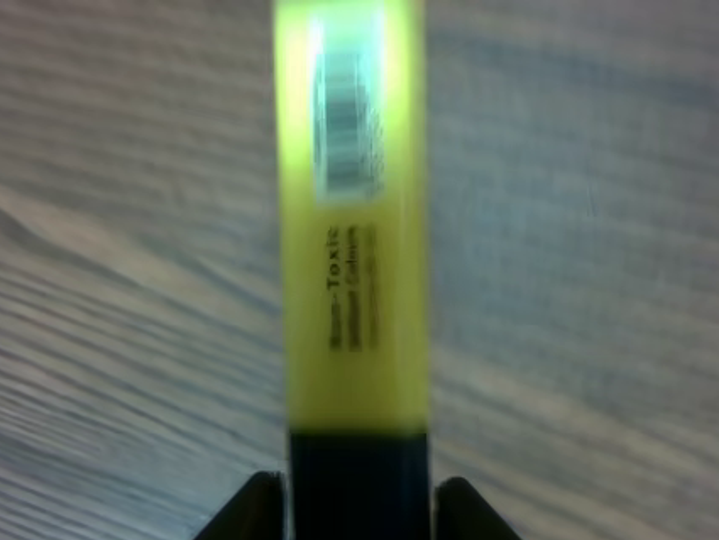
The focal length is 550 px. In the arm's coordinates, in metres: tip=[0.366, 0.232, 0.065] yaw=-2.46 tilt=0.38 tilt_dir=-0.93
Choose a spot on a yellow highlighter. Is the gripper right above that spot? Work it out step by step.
Yellow highlighter: at (349, 41)
Going straight down, the gripper lands at: (364, 504)
Gap right in the picture ≈ -0.002 m
Gap up in the picture ≈ 0.070 m
Picture right, in the arm's axes = (cos(yaw), sin(yaw)) = (cos(-2.46), sin(-2.46)) = (-0.777, -0.630)
Picture up, in the arm's axes = (-sin(yaw), cos(yaw)) = (0.630, -0.777)
Move = gap right × picture right + gap up × picture up = -0.002 × (-0.777, -0.630) + 0.070 × (0.630, -0.777) = (0.046, -0.053) m
Target = tip + move = (0.366, 0.232) + (0.046, -0.053) = (0.412, 0.179) m
Distance to move = √(0.046² + (-0.053)²) = 0.070 m
Lined up (within 0.02 m)? 0.070 ≥ 0.02, so no
